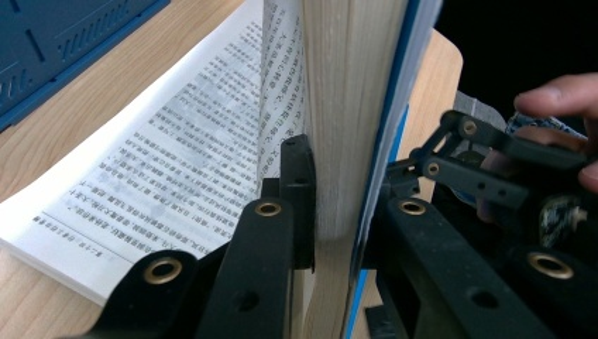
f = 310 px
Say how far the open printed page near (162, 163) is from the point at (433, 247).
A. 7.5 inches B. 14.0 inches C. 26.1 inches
A. 7.5 inches
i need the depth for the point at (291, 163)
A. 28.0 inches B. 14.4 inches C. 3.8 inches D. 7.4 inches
C. 3.8 inches
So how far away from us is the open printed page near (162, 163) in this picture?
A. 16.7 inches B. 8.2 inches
B. 8.2 inches
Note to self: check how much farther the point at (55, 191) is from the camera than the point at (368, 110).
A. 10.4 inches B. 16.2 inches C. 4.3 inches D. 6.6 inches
C. 4.3 inches
